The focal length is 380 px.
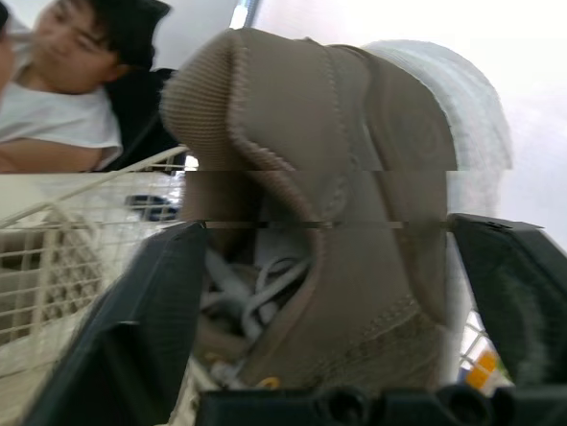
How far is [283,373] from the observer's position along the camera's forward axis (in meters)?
0.100

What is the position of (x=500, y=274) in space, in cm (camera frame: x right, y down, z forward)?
(4.6, 1.3, 7.9)

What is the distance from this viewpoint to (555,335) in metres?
0.064

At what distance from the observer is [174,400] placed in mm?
73

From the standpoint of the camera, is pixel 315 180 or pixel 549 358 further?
pixel 315 180

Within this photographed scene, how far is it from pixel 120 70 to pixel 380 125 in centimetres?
88.5

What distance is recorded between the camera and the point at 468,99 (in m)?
0.140

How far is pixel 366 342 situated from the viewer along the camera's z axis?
3.97 inches

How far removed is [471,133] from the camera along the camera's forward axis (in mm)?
131

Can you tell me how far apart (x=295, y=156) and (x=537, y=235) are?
0.055m

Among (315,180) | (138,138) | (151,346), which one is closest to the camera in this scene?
(151,346)

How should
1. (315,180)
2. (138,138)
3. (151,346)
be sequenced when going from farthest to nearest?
(138,138)
(315,180)
(151,346)

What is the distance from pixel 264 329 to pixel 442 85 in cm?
10.7

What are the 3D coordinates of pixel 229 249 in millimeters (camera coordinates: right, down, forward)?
(-16, 11, 109)

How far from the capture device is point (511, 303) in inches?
2.97

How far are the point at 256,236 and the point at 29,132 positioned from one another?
88.8 centimetres

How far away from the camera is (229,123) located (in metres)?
0.085

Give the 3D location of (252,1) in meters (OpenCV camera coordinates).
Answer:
(-0.072, -0.495, 0.878)

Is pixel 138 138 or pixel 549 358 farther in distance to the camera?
pixel 138 138

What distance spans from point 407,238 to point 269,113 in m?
0.054

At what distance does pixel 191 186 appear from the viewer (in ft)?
0.348

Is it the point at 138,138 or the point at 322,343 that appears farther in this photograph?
the point at 138,138

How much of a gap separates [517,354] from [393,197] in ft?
0.166
